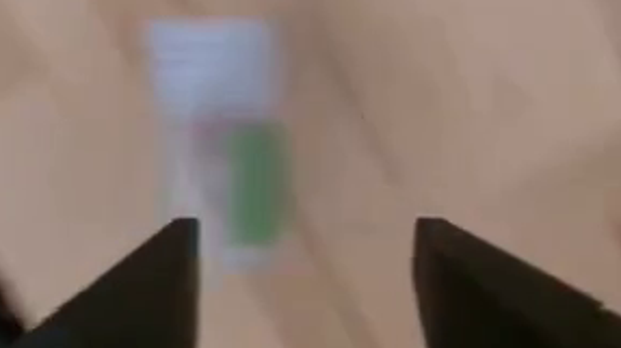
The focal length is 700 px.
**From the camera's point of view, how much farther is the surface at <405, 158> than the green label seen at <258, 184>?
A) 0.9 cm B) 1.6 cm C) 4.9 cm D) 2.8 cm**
D) 2.8 cm

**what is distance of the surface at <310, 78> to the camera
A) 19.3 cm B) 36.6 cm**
A) 19.3 cm

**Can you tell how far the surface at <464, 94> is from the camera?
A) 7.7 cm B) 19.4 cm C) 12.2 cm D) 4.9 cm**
B) 19.4 cm

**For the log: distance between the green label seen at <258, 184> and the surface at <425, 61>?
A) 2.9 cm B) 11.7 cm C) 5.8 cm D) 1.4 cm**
C) 5.8 cm

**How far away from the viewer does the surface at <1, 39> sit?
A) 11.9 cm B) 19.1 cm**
B) 19.1 cm

